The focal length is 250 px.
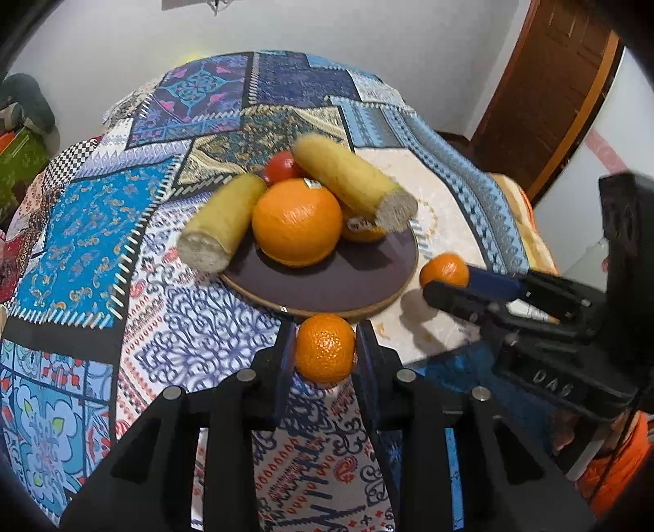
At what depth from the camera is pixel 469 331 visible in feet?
0.613

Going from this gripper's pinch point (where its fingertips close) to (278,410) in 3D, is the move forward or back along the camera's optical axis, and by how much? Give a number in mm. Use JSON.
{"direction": "back", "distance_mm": 61}

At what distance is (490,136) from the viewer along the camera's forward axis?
1.564 meters

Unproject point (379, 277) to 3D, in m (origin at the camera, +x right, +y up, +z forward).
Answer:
(0.041, -0.010, 0.198)

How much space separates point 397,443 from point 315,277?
13.3 cm

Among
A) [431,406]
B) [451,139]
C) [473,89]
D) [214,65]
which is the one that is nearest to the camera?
[431,406]

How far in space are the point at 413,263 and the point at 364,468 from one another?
159mm

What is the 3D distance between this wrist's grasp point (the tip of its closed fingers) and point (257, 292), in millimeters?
53

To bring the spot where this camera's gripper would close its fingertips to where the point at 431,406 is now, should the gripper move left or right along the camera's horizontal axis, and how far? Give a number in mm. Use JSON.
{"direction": "right", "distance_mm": 31}

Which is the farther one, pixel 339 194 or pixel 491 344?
pixel 339 194

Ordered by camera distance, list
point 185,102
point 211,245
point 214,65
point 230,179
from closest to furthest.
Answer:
1. point 211,245
2. point 230,179
3. point 185,102
4. point 214,65

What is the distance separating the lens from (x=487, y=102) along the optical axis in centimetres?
144.2

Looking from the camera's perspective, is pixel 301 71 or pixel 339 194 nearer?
pixel 339 194

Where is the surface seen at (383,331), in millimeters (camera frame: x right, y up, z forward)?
(40, -49, 176)

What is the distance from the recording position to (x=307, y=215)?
6.34 inches

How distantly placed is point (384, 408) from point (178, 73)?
0.574 metres

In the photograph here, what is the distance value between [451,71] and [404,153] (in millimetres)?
1677

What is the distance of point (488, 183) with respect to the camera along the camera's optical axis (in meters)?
0.272

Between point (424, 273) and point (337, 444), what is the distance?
4.69 inches

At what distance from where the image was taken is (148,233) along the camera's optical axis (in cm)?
18.1

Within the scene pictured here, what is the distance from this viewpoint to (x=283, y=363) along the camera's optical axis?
3.45 inches

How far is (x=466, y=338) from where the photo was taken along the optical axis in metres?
0.182

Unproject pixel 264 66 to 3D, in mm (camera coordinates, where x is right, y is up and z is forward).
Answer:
(-131, 406, 387)

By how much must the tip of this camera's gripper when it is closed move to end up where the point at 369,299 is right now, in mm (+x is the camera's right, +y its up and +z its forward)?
(29, 10, 43)

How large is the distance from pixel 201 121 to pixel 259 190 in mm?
248

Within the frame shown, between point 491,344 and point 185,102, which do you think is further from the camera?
point 185,102

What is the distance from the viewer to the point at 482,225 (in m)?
0.244
